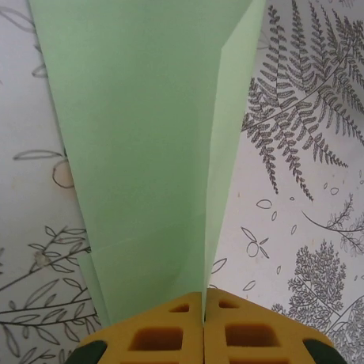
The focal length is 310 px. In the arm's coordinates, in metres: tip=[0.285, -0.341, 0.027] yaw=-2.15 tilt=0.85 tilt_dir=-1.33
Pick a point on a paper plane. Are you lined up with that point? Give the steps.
Paper plane: at (146, 142)
Where the gripper would land if lowered vertically: (176, 298)
Offset right in the image: about -0.012 m
Offset up in the image: about 0.052 m
Image right, in the arm's axes = (cos(yaw), sin(yaw)) = (cos(-2.15), sin(-2.15)) = (-0.547, -0.837)
Image up, in the arm's axes = (-sin(yaw), cos(yaw)) = (0.837, -0.547)
Move = offset right * image right + offset up * image up = -0.012 * (-0.547, -0.837) + 0.052 * (0.837, -0.547) = (0.050, -0.018) m
Target = tip + move = (0.285, -0.341) + (0.050, -0.018) = (0.335, -0.359) m
Distance to move = sqrt(0.050^2 + (-0.018)^2) = 0.053 m
Lined up (within 0.02 m)? 0.053 >= 0.02, so no
